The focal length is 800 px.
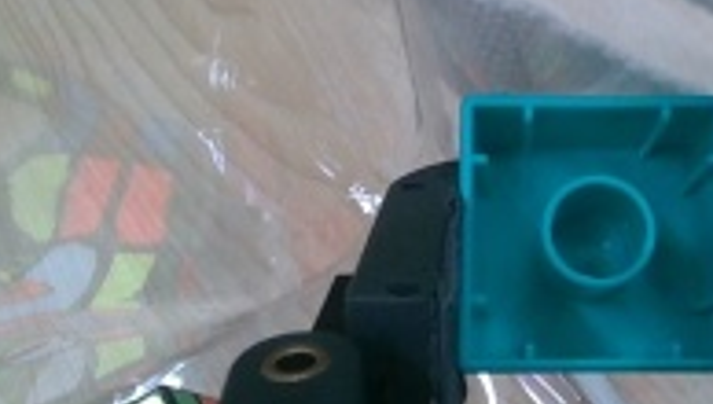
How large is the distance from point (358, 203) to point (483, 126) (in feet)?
0.612

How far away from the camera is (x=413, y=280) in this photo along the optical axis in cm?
7.7

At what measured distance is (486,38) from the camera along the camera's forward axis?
0.092 metres

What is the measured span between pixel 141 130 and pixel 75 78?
0.117 feet

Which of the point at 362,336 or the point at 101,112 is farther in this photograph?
the point at 101,112

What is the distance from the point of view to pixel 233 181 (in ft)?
0.970

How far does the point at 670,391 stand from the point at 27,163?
0.781ft

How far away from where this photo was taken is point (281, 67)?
30.8 cm

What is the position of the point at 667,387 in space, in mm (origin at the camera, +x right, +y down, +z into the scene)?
(98, 60, 243)

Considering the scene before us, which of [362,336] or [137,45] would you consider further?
[137,45]

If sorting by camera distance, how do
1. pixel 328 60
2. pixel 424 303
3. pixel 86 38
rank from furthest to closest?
1. pixel 86 38
2. pixel 328 60
3. pixel 424 303

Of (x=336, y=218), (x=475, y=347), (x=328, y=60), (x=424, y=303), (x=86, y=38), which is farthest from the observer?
(x=86, y=38)

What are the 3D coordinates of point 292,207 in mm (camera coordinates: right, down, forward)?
(-21, 2, 288)

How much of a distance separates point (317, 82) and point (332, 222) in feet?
0.181

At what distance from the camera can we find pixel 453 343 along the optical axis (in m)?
0.087

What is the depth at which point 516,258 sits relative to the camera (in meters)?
0.098

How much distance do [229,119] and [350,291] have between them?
0.235 m

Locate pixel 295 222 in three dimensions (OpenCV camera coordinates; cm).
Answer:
(-1.9, 0.7, 28.6)

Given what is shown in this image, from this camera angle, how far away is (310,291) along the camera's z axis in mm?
276

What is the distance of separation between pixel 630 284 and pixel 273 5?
9.81 inches

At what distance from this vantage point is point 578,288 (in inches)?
3.64

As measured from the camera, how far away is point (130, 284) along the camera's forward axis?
0.290 meters

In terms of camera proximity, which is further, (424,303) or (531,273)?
(531,273)
